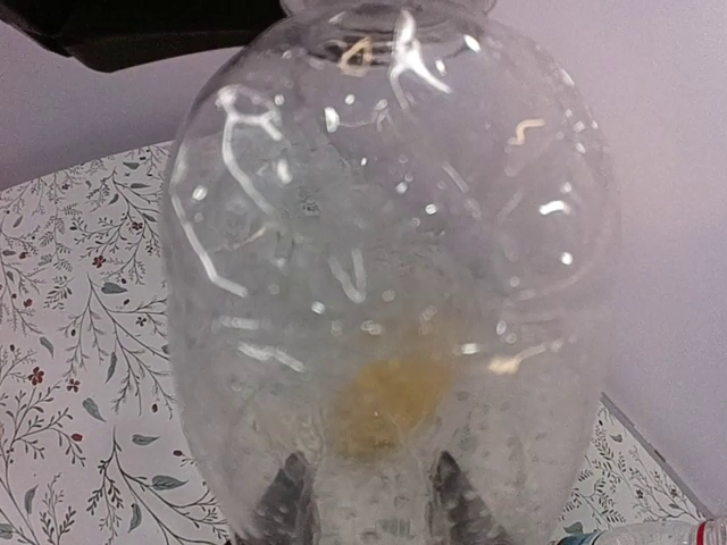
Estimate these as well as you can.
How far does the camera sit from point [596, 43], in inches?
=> It's about 13.9 inches away.
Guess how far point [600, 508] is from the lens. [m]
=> I'd say 0.353 metres.
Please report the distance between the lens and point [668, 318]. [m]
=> The depth is 0.401 metres.
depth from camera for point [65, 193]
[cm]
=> I'd estimate 44.5 centimetres.
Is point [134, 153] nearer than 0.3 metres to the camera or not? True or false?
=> False
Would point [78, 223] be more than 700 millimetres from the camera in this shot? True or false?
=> False
